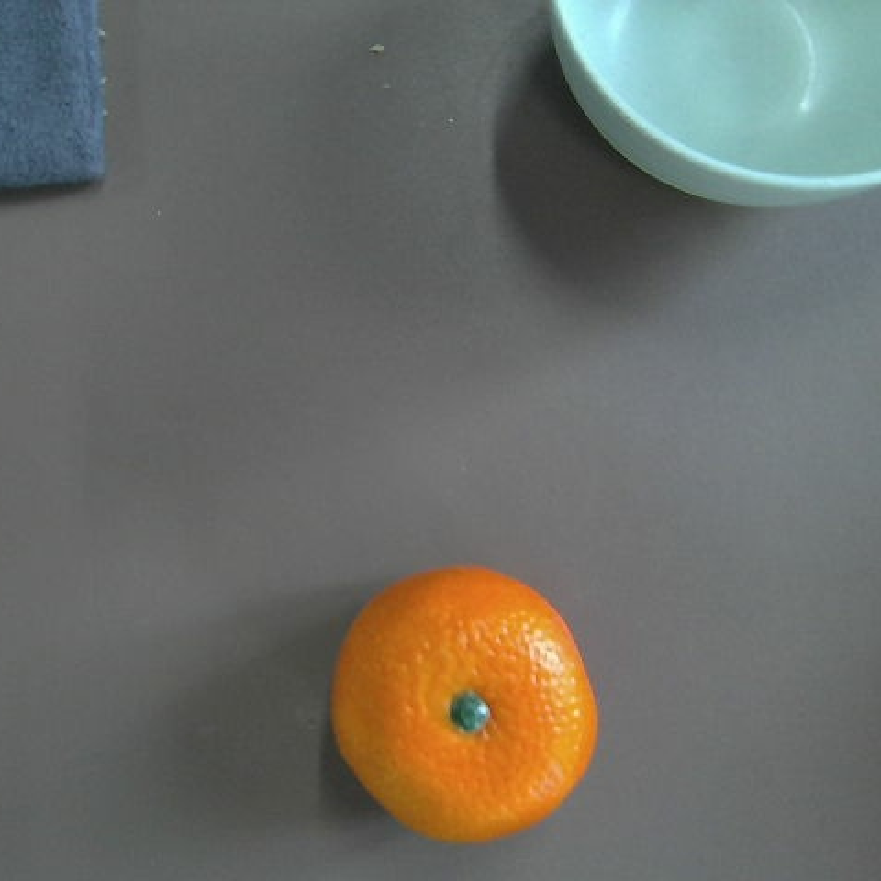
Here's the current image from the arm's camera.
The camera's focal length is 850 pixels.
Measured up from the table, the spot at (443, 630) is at 42 mm.
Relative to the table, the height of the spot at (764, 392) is 0 mm.
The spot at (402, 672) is 45 mm above the table.
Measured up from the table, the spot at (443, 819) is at 56 mm.
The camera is 253 mm above the table.
